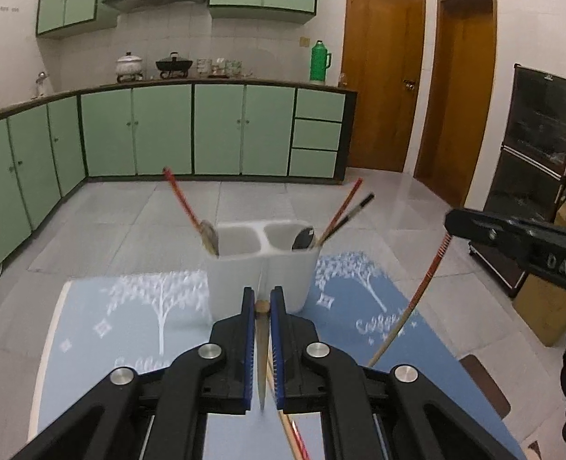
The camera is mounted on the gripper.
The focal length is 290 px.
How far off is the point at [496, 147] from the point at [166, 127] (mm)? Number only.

2489

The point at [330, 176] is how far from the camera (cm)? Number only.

226.1

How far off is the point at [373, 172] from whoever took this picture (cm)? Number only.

276.4

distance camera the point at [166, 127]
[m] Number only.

1.870

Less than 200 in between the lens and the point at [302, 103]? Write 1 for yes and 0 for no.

1

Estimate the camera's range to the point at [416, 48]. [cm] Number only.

222.7

